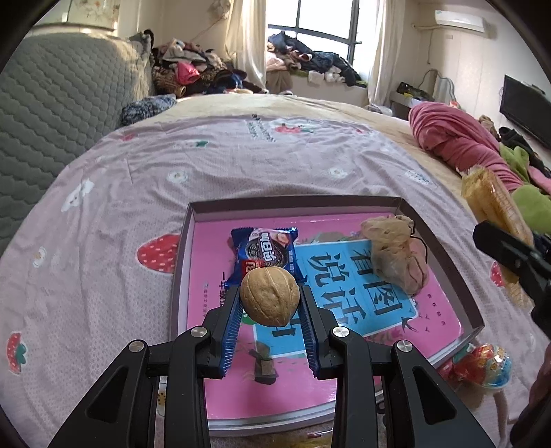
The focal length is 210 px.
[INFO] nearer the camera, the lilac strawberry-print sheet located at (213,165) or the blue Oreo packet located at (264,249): The blue Oreo packet.
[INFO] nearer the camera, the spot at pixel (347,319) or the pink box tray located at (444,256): The spot at pixel (347,319).
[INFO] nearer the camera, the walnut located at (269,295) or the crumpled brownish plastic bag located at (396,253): The walnut.
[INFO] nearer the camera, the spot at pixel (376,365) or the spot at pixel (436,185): The spot at pixel (376,365).
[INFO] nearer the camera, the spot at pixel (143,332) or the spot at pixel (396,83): The spot at pixel (143,332).
